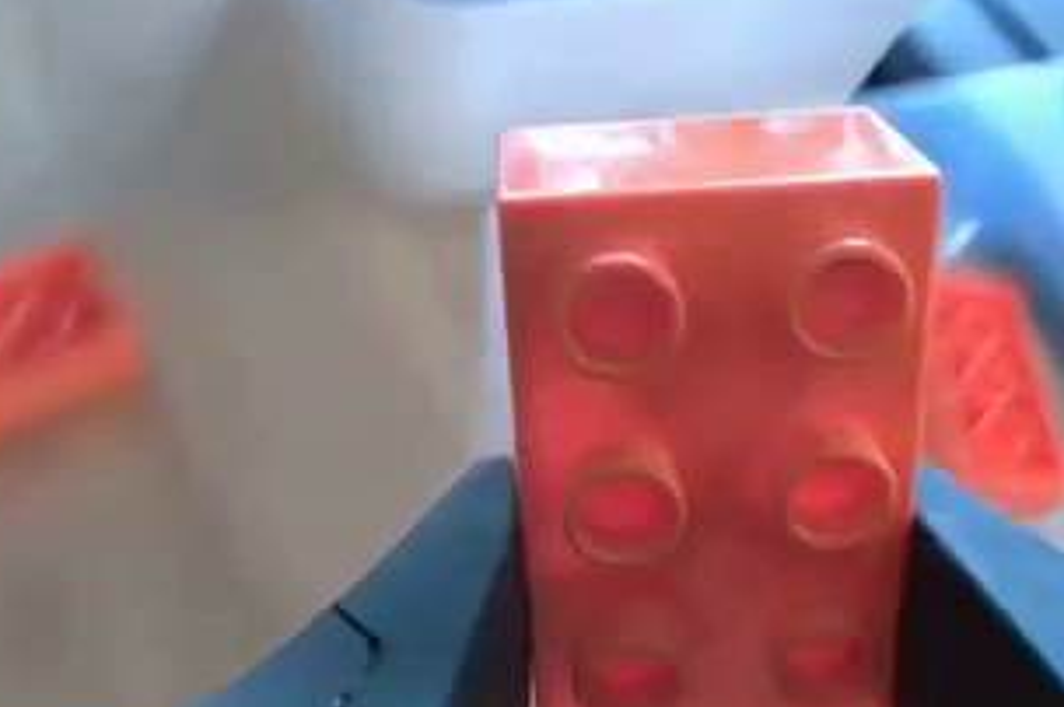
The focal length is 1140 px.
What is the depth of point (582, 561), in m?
0.091
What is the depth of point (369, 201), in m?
0.324
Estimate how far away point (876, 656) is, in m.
0.091
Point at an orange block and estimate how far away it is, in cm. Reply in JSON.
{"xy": [715, 239], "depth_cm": 8.2}
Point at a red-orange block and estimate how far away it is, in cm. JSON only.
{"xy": [995, 418], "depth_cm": 29.7}
